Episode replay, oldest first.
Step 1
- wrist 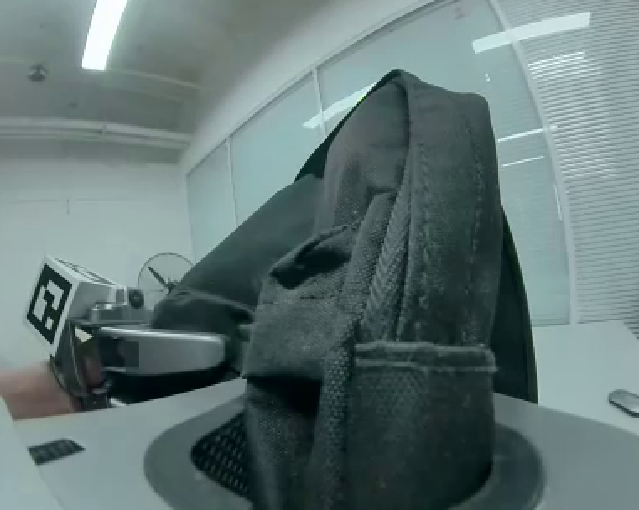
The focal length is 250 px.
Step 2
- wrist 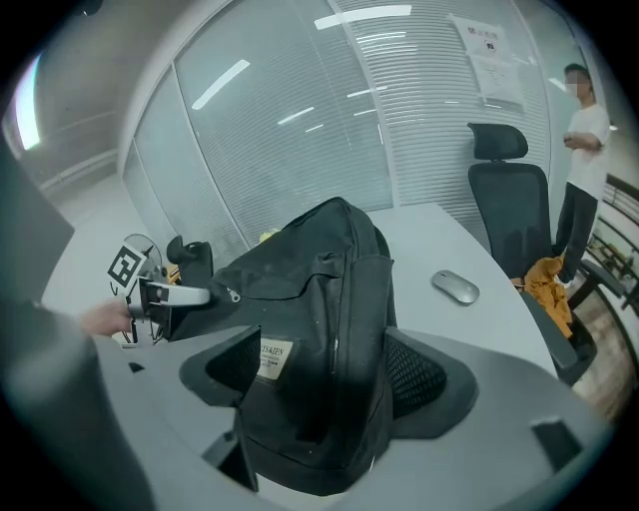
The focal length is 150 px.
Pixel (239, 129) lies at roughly 65 centimeters from the camera.
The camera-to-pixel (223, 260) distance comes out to 133 centimeters.
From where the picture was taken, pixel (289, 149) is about 68 centimeters away.
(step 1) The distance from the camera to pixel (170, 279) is 238 centimeters.
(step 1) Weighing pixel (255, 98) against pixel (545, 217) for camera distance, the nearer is pixel (545, 217).
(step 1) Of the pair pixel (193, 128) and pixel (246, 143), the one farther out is pixel (193, 128).
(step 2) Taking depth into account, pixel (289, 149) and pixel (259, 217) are 47 centimeters apart.
